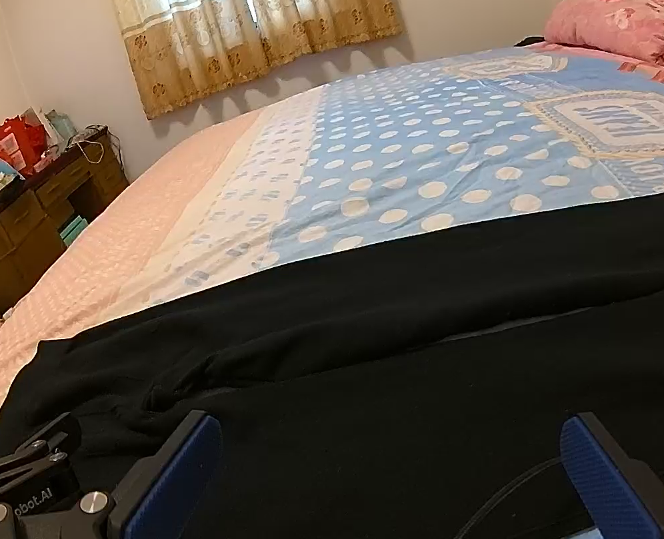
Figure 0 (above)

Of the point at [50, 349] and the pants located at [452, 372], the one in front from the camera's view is the pants located at [452, 372].
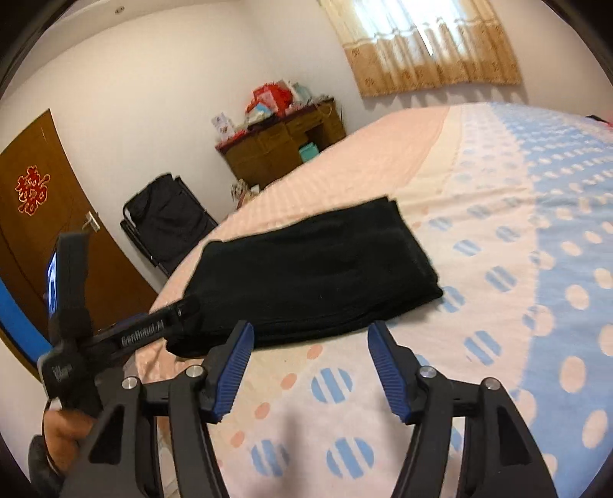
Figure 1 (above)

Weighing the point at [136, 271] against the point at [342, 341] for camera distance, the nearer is the point at [342, 341].
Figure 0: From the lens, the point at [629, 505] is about 58 mm away.
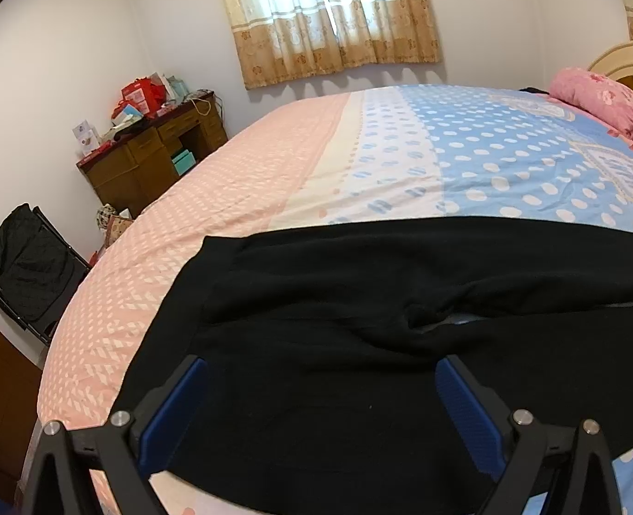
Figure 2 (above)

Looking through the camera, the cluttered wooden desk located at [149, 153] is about 1463 mm away.
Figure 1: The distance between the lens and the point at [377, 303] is 175 mm.
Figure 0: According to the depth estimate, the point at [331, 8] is 1827 mm from the camera.
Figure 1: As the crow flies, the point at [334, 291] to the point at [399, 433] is 125 mm.
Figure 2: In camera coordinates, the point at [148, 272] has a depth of 335 mm.
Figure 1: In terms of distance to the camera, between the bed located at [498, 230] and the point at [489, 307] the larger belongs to the bed located at [498, 230].
